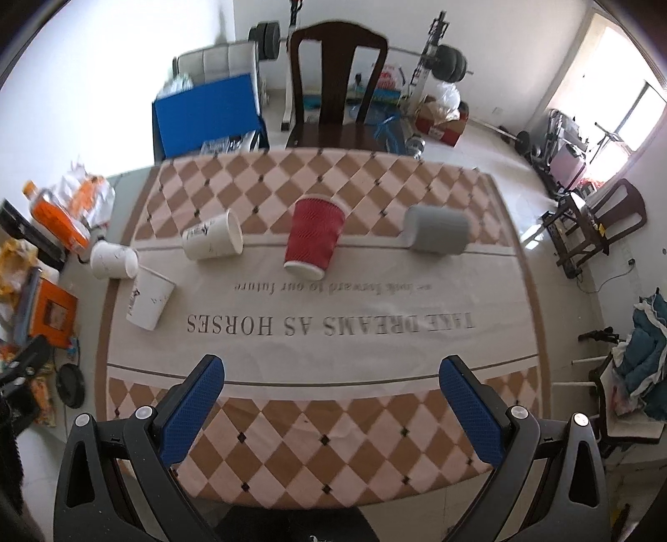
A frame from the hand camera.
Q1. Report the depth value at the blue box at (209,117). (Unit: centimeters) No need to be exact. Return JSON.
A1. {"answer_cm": 84}

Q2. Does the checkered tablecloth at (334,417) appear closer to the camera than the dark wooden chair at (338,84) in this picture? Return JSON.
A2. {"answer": true}

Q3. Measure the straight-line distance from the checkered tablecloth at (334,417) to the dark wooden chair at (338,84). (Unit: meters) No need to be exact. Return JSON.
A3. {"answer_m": 1.23}

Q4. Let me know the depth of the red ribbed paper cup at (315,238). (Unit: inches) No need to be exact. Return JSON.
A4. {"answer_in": 15}

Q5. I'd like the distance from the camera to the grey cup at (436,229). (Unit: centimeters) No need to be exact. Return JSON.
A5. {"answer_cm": 39}

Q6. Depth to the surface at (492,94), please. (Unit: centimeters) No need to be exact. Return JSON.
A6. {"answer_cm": 164}

